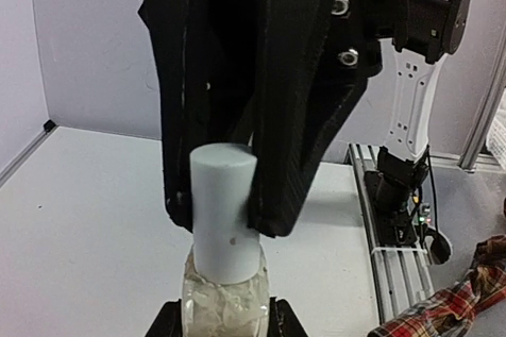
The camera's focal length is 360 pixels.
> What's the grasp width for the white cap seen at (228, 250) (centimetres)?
1.2 cm
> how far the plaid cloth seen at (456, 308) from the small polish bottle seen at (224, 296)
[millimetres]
475 mm
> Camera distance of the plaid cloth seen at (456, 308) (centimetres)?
38.0 cm
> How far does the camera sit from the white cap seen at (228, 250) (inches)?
3.1 in
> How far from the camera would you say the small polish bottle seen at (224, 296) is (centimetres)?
8.0 cm
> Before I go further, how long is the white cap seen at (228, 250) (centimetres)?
3.4 cm
